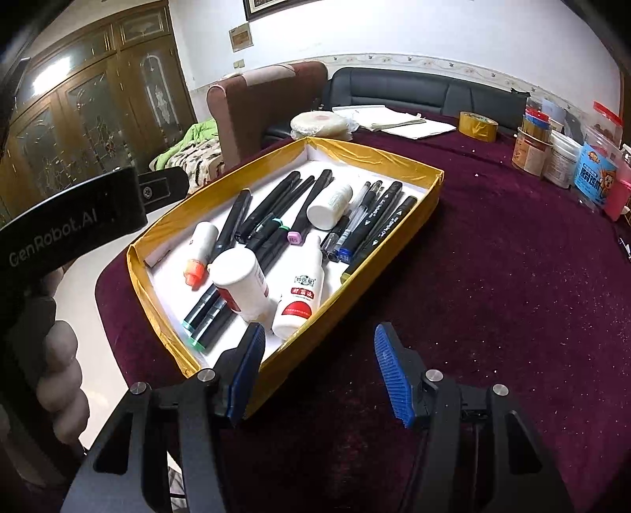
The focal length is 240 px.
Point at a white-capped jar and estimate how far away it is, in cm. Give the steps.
Position in the image: (325, 210)
Opposite edges: (317, 195), (342, 213)
Apparent size = sqrt((342 - 317)^2 + (213 - 195)^2) = 31 px
Actual size ≈ 3.1 cm
Distance = focal length * actual size / apparent size = 240 * 3.1 / 31 = 24.0 cm
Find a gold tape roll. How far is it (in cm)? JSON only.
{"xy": [478, 127], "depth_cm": 41.1}
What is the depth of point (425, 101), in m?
1.104
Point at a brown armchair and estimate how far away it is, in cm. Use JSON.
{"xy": [252, 100], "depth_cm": 110.8}
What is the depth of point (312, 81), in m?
1.355
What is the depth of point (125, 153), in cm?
186.0
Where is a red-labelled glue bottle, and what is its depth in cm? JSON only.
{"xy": [204, 236], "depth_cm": 23.0}
